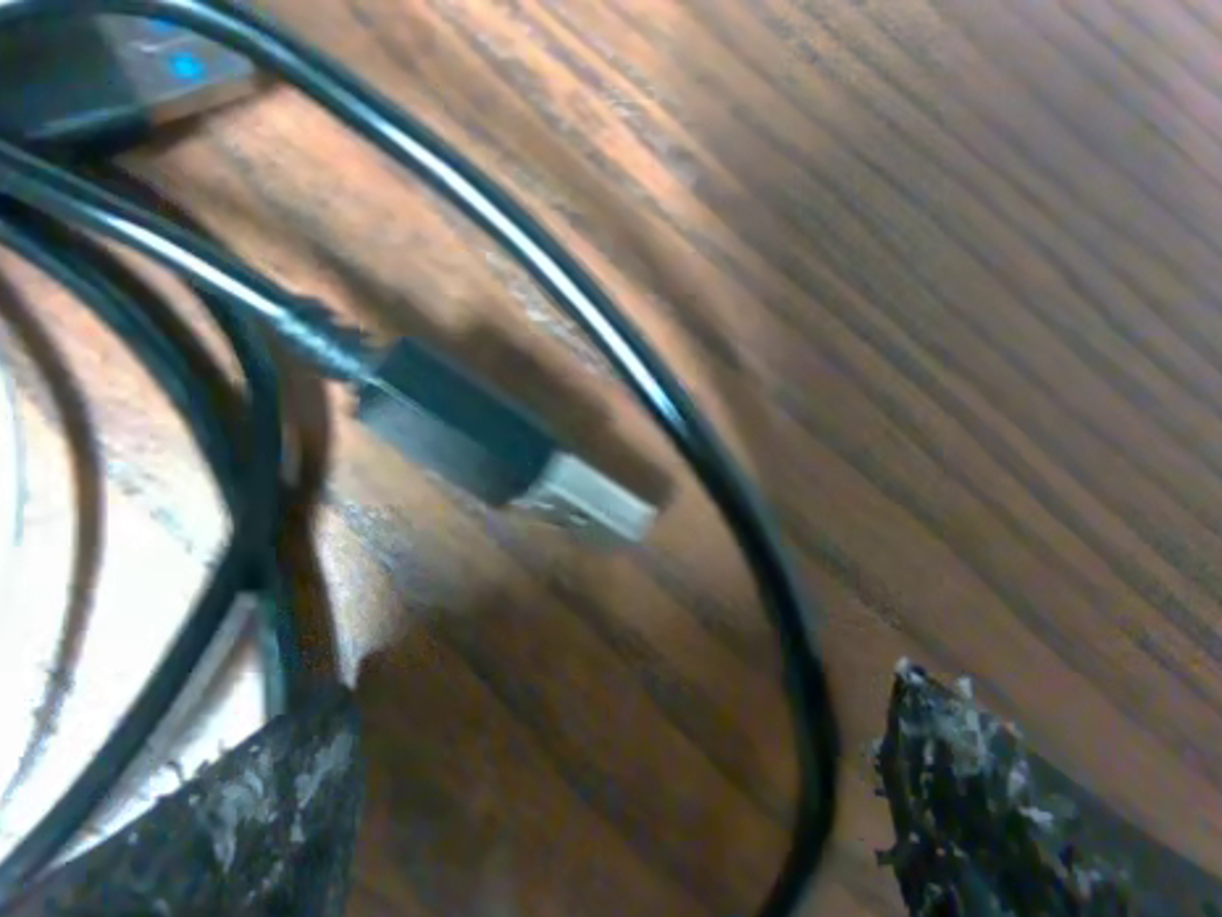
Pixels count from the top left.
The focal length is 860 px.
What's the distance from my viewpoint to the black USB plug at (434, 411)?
That's 8.8 centimeters.
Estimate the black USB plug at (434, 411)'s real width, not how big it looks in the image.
Probably around 1.1 centimeters.
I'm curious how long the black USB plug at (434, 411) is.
3.6 centimeters end to end.
